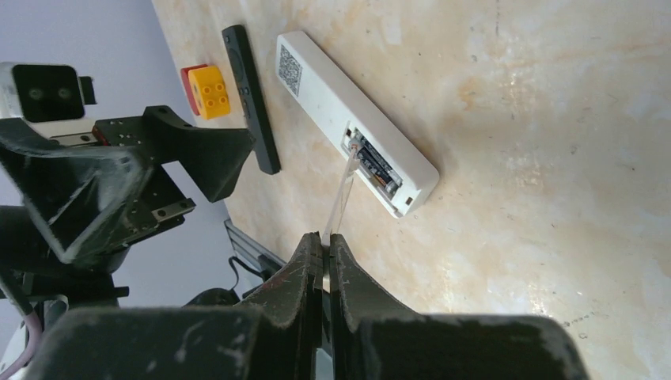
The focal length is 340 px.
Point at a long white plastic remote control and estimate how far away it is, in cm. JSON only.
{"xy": [316, 87], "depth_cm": 22.0}
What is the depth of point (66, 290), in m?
0.288
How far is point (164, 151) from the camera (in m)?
0.283
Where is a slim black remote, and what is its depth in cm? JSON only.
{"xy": [252, 95], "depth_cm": 33.7}
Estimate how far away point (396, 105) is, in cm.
19.8
